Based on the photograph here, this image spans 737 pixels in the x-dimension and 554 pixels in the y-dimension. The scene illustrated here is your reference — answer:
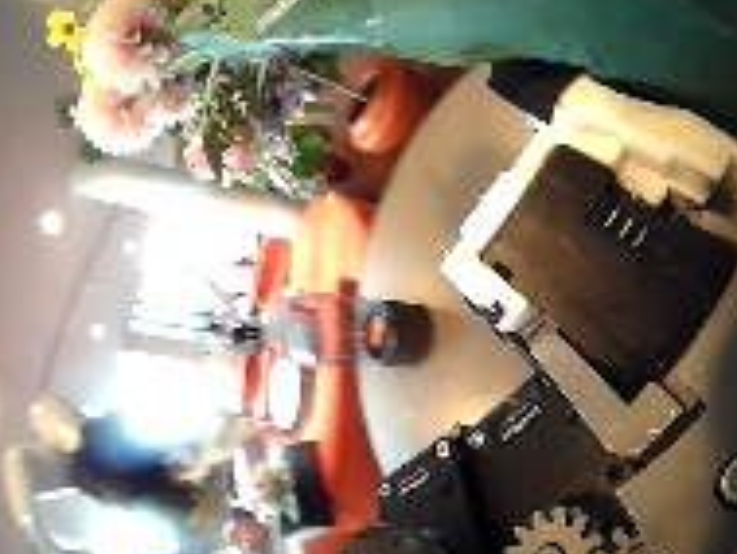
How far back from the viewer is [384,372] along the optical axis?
63.4 cm

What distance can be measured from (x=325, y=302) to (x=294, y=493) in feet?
3.248

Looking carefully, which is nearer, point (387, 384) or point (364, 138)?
point (387, 384)

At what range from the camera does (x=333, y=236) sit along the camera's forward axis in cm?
203.1

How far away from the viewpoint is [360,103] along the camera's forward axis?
1.877m

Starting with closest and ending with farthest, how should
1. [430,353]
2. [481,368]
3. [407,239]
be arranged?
[481,368], [430,353], [407,239]

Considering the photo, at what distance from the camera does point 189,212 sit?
2762 mm

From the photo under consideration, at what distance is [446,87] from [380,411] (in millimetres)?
2032

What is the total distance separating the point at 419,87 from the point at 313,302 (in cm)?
172.2

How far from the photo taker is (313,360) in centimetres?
46.0

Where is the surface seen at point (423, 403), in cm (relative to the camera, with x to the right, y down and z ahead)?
(9.9, 22.9, 50.7)

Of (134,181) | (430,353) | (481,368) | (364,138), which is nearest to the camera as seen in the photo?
(481,368)

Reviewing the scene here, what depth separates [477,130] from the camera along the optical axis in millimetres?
480

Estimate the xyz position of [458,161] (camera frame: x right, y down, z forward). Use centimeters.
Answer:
(17.2, -21.6, 52.0)

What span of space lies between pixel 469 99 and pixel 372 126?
1.307 meters

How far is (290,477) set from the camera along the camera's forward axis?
1.037 metres

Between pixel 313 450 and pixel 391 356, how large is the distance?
0.968 meters

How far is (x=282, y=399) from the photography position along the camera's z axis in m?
2.188

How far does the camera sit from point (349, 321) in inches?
18.40

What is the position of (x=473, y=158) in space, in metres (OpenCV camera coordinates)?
(0.190, -0.210, 0.484)

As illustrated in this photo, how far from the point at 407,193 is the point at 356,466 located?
1044 millimetres

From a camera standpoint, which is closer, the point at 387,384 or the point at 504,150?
the point at 504,150

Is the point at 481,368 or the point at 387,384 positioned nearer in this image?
the point at 481,368
